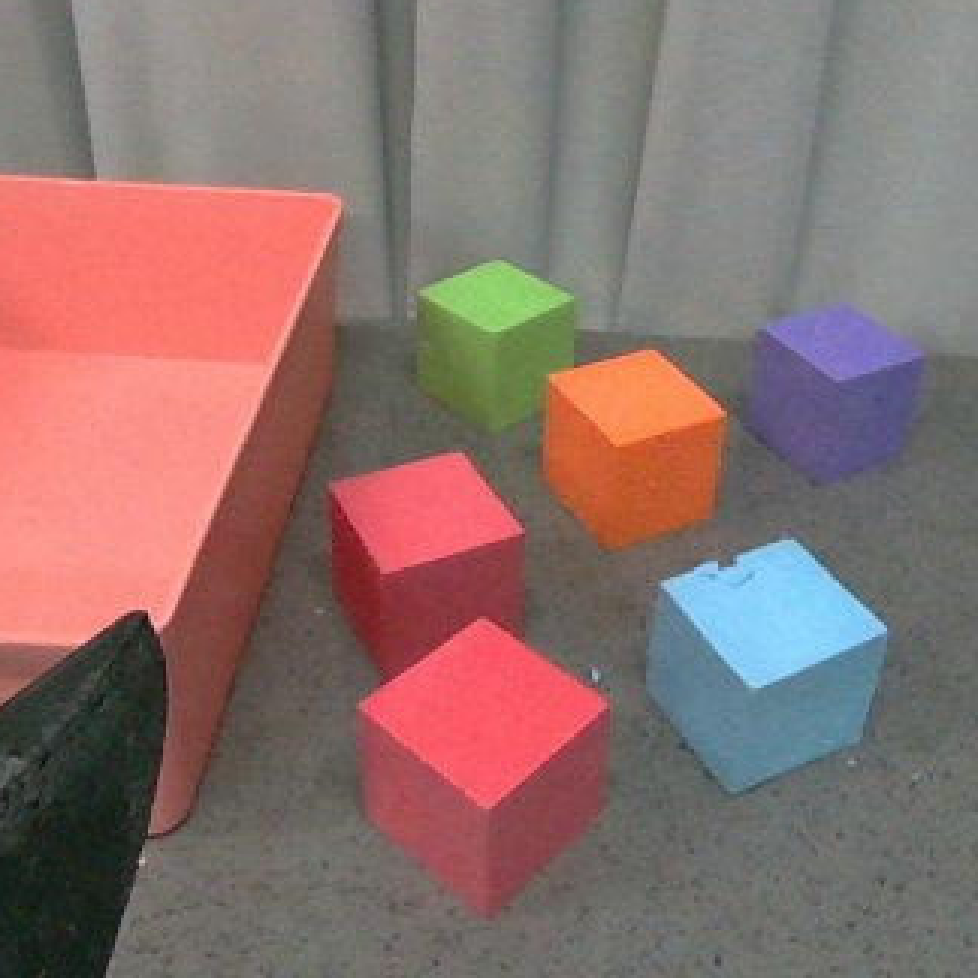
Operator: How big is the gap between the gripper tips and the marked blue block located at <768, 650>?
Robot: The fingertips are 32.9 centimetres from the marked blue block located at <768, 650>.
Operator: Is the pink cube located at <484, 747> sitting left or right of the fingertips?
Robot: Going by the photo, left.
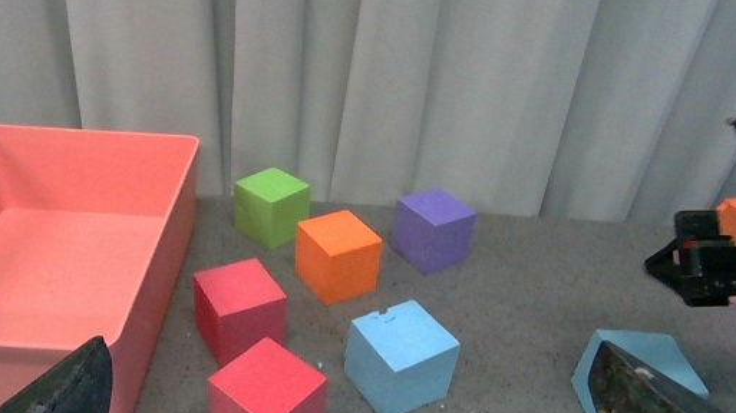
Operator: How big is the gap between the gripper tips and the pink cube located at <267, 397>?
Robot: The fingertips are 28.6 centimetres from the pink cube located at <267, 397>.
Operator: Is the marked blue block located at <400, 353> sitting left or right of the fingertips?
Robot: Going by the photo, right.
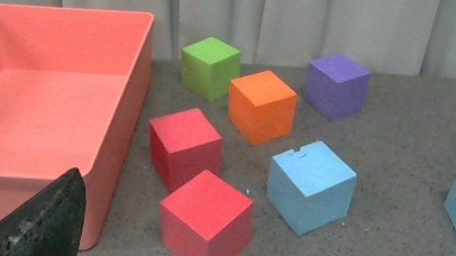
Operator: How big is the gap between the gripper tips and the pink cube located at <207, 216>?
Robot: The fingertips are 28.8 centimetres from the pink cube located at <207, 216>.
Operator: Is the marked blue block located at <311, 182> sitting left or right of the fingertips?
Robot: Going by the photo, right.
